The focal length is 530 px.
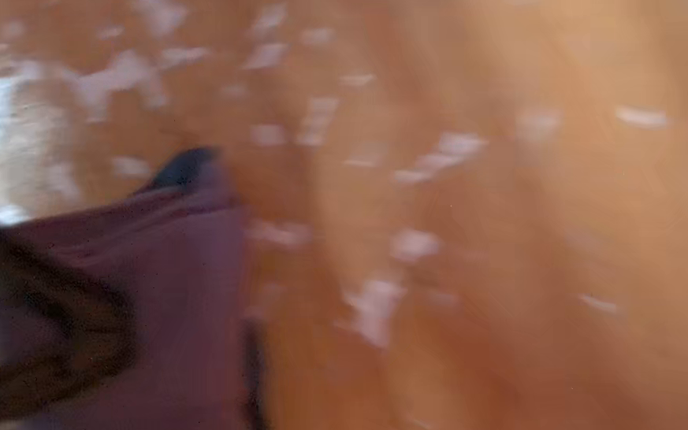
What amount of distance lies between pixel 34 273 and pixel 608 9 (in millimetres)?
154

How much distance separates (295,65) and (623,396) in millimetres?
122

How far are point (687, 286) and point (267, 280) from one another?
0.11 meters

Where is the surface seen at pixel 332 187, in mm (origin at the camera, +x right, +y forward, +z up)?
(-4, 153, 7)

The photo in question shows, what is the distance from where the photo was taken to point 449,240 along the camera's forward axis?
0.15 metres

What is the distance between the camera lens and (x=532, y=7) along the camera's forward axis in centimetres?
15.3

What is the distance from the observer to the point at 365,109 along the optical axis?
15.3 cm

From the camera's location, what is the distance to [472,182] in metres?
0.15

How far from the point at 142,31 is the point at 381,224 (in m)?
0.09

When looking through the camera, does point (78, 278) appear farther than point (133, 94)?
No

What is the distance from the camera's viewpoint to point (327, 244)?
153mm

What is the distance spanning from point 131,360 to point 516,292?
0.10 metres

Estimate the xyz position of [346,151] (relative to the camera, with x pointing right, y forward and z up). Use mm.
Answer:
(-1, 153, 17)

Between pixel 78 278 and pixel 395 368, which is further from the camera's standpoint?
pixel 395 368

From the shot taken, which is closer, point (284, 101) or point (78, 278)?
point (78, 278)

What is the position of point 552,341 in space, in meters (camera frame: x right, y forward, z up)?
(0.054, 0.151, -0.032)

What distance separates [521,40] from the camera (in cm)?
15.3

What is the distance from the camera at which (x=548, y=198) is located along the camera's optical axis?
152mm

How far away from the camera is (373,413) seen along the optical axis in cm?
15.2

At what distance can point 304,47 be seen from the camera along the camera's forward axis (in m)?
0.15
